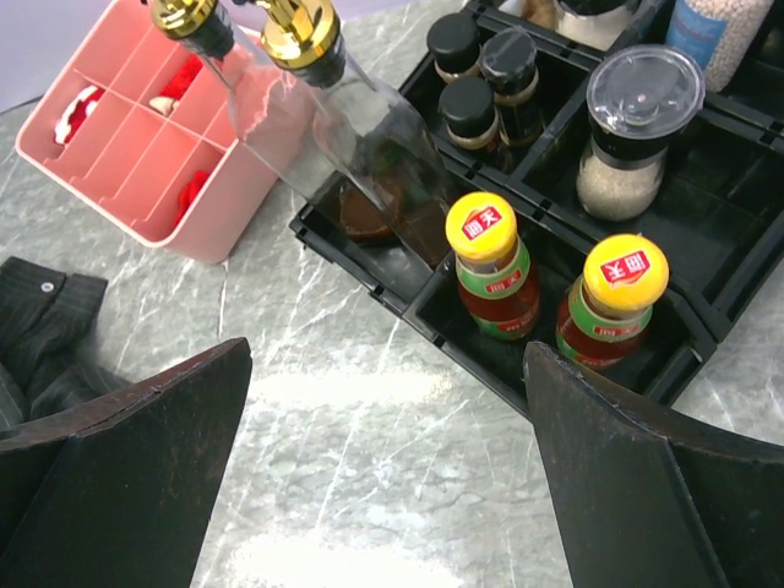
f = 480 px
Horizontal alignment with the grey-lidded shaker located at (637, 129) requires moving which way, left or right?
right
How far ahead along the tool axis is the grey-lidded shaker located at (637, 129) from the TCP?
around 6.7 in
